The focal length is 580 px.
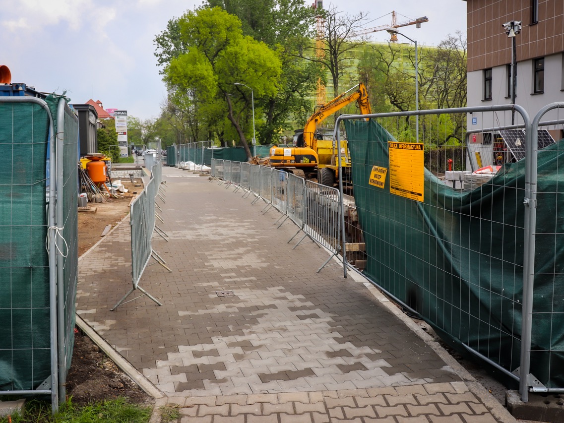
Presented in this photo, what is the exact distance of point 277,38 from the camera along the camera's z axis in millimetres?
55373

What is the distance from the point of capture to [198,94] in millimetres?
53445

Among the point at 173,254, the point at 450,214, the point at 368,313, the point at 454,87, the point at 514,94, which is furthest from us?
the point at 454,87

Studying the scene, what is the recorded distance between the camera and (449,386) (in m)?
4.85

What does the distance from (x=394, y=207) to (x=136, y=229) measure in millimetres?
3281

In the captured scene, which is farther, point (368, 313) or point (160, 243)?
point (160, 243)

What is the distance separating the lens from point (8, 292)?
4.27 meters

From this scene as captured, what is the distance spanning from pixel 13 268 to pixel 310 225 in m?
7.52

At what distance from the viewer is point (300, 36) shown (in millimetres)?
56515

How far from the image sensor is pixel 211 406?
4.52 metres

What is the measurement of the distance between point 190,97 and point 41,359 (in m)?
67.8

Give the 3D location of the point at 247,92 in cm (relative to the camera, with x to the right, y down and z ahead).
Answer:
(-312, -1084, 5279)

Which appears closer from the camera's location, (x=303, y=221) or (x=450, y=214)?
(x=450, y=214)

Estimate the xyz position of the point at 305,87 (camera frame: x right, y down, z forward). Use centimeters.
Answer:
(230, -1231, 5736)

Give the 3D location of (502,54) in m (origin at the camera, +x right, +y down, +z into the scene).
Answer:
(12.22, -8.68, 32.22)

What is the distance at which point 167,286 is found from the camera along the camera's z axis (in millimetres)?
8363

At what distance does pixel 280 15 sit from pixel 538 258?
54.7m

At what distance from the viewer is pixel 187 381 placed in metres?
5.03

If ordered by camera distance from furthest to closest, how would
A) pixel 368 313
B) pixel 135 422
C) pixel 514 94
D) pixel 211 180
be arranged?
pixel 211 180 > pixel 514 94 > pixel 368 313 > pixel 135 422

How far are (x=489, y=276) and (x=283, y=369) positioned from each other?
1.97 meters

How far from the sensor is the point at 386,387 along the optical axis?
4.85 m

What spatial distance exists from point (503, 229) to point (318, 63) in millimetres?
54329

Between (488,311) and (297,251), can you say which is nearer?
(488,311)
